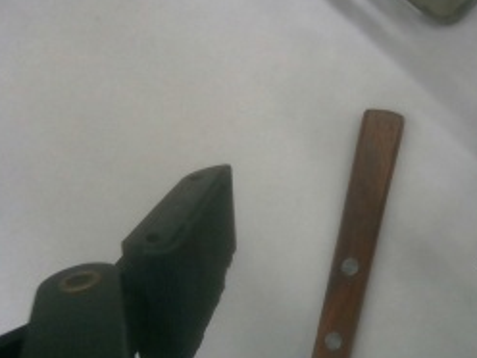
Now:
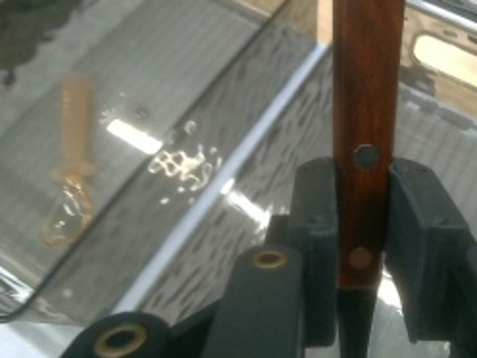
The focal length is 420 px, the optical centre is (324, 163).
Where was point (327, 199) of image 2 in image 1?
on the gripper
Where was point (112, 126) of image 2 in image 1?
out of view
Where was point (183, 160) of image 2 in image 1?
out of view
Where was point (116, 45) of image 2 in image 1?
out of view
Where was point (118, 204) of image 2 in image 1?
out of view
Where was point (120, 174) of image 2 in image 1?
out of view
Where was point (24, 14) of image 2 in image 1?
out of view
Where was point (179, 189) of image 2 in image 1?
out of view
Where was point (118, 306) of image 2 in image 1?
out of view
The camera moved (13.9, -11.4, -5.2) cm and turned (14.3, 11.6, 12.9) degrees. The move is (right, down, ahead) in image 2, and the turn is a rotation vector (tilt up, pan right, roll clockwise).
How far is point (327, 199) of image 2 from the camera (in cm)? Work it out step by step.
Match in image 1: it moves with the camera, so can't triangulate
Depth ≈ 7.9 cm
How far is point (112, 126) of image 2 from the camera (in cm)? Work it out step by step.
Match in image 1: out of view, so can't triangulate
Depth ≈ 29.9 cm
